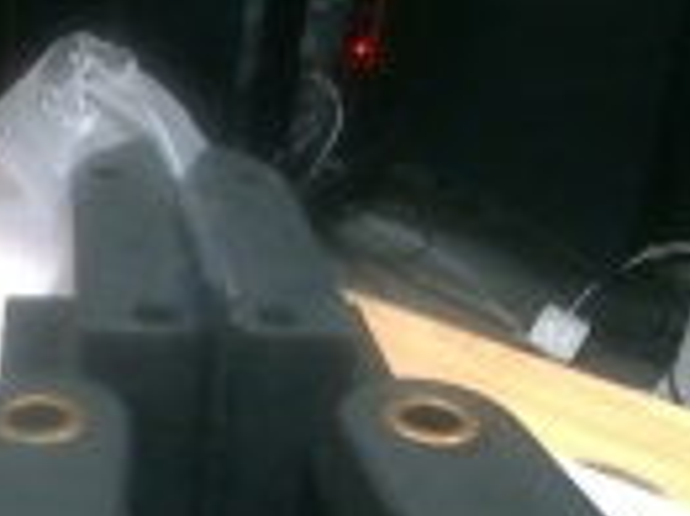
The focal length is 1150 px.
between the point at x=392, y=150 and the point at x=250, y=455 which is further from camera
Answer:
point at x=392, y=150
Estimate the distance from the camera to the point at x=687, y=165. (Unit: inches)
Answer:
69.5
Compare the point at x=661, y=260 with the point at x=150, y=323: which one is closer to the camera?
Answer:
point at x=150, y=323
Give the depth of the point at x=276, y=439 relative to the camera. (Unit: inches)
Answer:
3.2
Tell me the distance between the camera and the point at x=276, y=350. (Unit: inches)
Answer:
3.1
